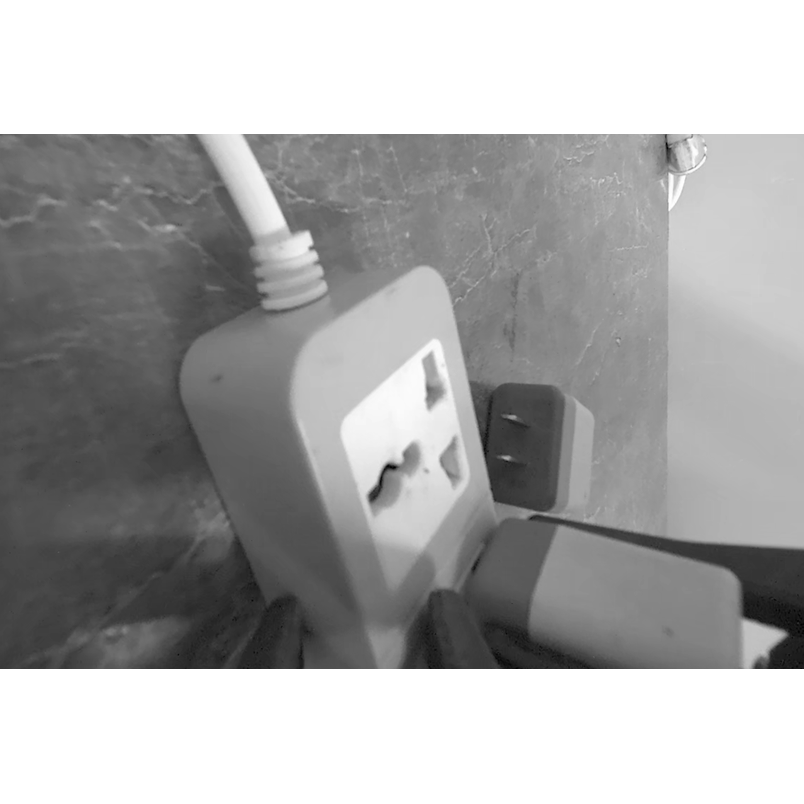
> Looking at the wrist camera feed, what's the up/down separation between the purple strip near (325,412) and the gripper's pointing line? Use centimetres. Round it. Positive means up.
5
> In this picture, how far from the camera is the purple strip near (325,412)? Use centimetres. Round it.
7
